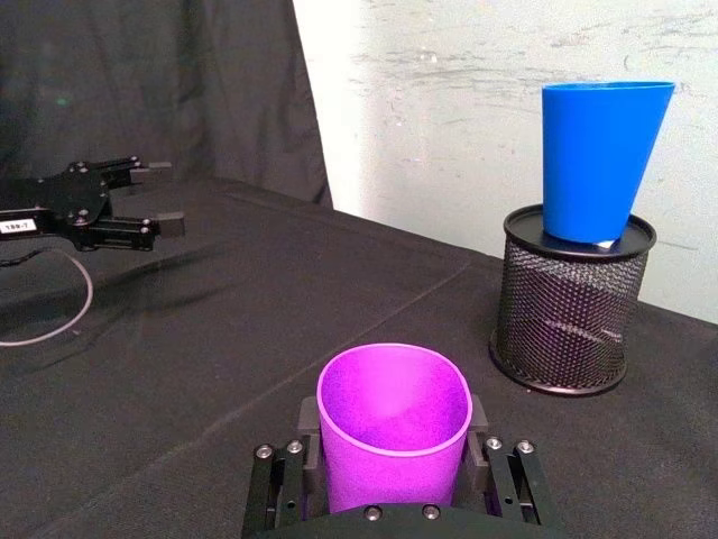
closest between the point at (143, 365) and the cup near (394, 425): the cup near (394, 425)
lens-to-point at (477, 240) distance: 805 mm
the point at (439, 38) depth: 719 mm
camera range gap the point at (305, 195) over the point at (422, 339): 584 mm
